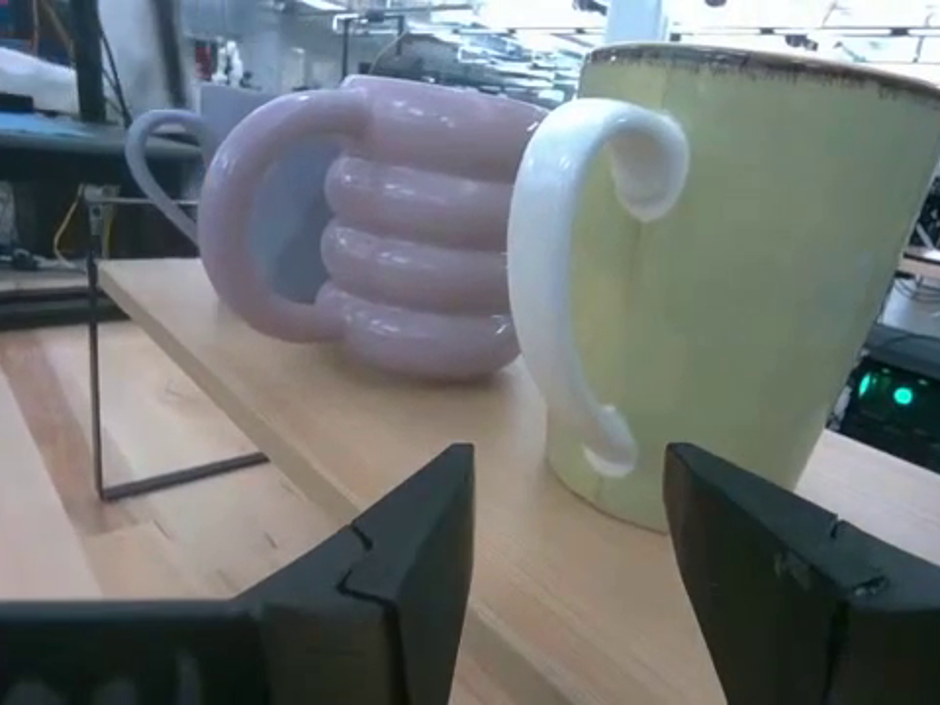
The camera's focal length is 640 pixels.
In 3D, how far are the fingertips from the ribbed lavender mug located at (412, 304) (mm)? 135 mm
